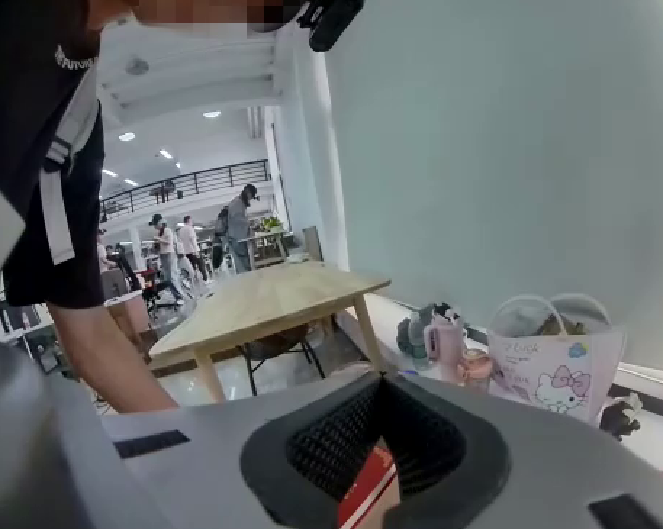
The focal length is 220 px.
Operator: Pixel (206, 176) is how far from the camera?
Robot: ~401.5 cm
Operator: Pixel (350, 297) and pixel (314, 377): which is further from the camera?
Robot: pixel (314, 377)
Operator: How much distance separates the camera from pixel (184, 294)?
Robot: ~342.5 cm
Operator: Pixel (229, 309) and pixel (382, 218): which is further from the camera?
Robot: pixel (382, 218)
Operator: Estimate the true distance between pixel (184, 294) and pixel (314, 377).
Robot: ~302.0 cm
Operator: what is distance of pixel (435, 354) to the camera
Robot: ~59.1 cm
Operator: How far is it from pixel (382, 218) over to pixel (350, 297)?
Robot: ~57.7 cm
